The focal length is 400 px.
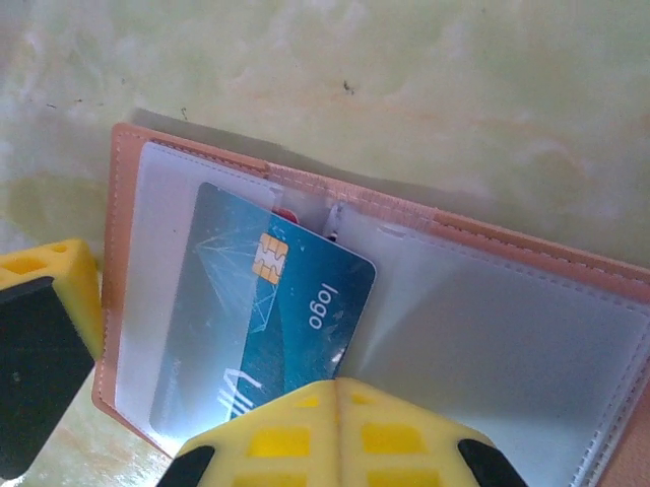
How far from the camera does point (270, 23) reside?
3.98 inches

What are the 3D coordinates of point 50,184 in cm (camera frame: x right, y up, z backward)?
(-10.9, 2.4, -15.3)

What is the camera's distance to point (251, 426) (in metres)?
0.070

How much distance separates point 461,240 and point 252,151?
0.198ft

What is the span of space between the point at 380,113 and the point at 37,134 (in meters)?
0.140

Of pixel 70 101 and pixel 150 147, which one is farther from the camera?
pixel 70 101

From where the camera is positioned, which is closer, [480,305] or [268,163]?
[480,305]

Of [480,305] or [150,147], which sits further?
[150,147]

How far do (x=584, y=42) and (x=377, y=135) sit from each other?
0.043 meters

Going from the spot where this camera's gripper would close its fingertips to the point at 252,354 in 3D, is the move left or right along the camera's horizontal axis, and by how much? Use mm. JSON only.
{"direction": "left", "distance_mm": 22}

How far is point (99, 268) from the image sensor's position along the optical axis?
0.475 feet

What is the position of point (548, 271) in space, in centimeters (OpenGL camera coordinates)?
(4.3, -0.5, -7.7)

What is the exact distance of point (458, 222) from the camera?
8.5 centimetres

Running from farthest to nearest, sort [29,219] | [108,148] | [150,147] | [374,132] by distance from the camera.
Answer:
[29,219], [108,148], [150,147], [374,132]

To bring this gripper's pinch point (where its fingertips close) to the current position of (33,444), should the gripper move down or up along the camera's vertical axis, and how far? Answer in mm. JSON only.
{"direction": "down", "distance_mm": 22}

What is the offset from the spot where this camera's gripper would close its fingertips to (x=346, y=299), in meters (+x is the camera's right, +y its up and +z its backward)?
(0.003, 0.023, 0.000)

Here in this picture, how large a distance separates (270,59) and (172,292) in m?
0.072

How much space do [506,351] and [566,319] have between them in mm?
13

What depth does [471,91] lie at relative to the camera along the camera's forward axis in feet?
0.270

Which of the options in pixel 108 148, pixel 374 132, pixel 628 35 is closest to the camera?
pixel 628 35

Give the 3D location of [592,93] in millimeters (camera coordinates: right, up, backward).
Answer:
(49, 28, -73)

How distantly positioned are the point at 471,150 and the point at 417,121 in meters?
0.014

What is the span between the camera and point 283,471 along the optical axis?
0.192 ft

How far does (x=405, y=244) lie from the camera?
0.284 feet

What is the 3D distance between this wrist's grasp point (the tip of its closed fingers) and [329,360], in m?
0.009

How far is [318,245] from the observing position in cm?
9.4

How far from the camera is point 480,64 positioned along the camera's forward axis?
0.265 ft
